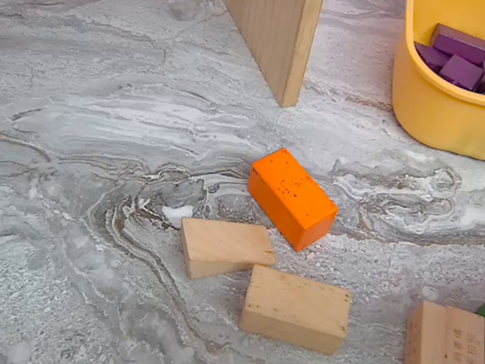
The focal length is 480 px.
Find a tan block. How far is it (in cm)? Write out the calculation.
Position in the image: (295, 311)
Edges: (246, 296), (347, 325)
Size in pixels = sqrt((347 - 246)^2 + (325 - 296)^2) = 105 px
Physical size: about 5.9 cm
Distance = focal length * physical size / size in pixels = 480 * 5.9 / 105 = 27.0 cm
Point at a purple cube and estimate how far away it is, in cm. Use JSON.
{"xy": [454, 41], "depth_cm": 43.1}
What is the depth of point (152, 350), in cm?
28.0
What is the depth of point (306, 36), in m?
0.34
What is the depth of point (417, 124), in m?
0.37
